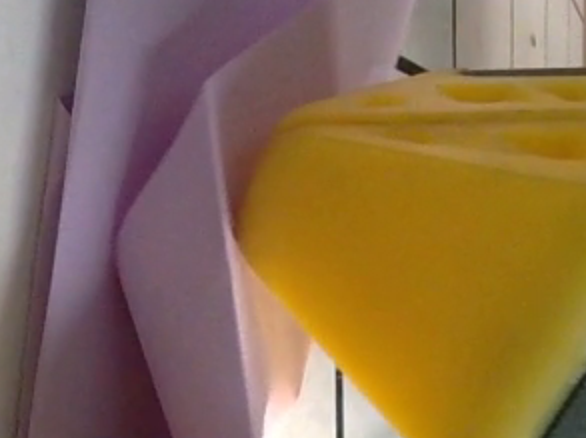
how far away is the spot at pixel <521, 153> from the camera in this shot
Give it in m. 0.083 m
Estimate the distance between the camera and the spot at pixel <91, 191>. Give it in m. 0.089 m
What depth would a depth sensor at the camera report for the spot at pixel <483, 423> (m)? 0.074 m
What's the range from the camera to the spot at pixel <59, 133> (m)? 0.087 m
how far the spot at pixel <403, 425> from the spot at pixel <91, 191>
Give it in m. 0.043 m
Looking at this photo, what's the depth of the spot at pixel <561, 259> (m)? 0.070 m
